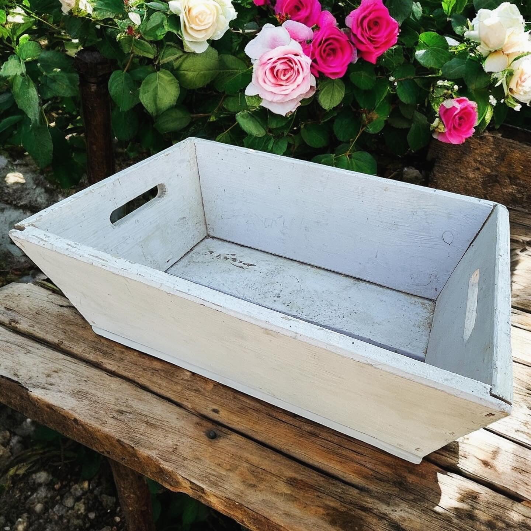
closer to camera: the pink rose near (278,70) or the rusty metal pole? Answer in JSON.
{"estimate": "pink rose"}
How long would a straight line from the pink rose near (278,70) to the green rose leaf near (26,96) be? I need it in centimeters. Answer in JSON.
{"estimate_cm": 29.5}
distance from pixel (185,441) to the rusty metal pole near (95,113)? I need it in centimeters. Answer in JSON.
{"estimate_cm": 46.3}
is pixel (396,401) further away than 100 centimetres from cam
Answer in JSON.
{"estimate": false}
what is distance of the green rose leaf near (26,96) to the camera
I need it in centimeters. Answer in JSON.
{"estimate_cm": 87.6}
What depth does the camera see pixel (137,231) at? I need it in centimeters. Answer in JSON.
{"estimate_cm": 86.8}
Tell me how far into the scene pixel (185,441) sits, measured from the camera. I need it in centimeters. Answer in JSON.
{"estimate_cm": 70.0}
